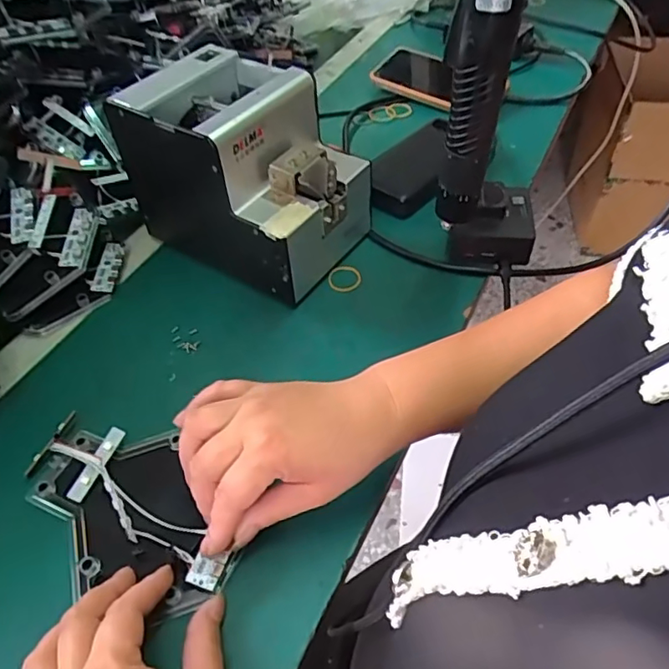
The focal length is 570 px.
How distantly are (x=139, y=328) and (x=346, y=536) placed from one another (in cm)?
26.0

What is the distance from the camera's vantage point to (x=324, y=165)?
0.48m

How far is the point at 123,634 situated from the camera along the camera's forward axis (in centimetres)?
28.6

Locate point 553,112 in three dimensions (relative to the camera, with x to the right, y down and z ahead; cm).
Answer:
(27.2, -27.6, 71.4)

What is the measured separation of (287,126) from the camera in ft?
1.62

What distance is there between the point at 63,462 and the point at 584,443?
1.126 feet

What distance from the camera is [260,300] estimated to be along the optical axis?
20.15 inches

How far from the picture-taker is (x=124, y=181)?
58.1 cm

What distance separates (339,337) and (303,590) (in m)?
0.20

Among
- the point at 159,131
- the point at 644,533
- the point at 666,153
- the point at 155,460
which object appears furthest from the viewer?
the point at 666,153

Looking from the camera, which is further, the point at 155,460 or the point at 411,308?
the point at 411,308

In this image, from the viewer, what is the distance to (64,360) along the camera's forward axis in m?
0.47

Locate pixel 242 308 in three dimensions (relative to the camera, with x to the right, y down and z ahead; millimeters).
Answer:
(-82, -23, 508)

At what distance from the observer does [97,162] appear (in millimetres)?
637

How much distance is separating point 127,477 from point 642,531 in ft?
1.07

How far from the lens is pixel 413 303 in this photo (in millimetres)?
509

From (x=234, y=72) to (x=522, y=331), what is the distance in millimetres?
359

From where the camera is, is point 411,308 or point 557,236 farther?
point 557,236

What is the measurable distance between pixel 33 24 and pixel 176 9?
201 mm

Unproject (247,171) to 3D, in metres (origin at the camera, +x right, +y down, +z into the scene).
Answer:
(-0.071, -0.132, 0.468)

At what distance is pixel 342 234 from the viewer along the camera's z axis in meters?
0.53

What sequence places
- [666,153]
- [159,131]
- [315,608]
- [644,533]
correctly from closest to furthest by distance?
[644,533], [315,608], [159,131], [666,153]

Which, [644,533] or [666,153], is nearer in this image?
[644,533]
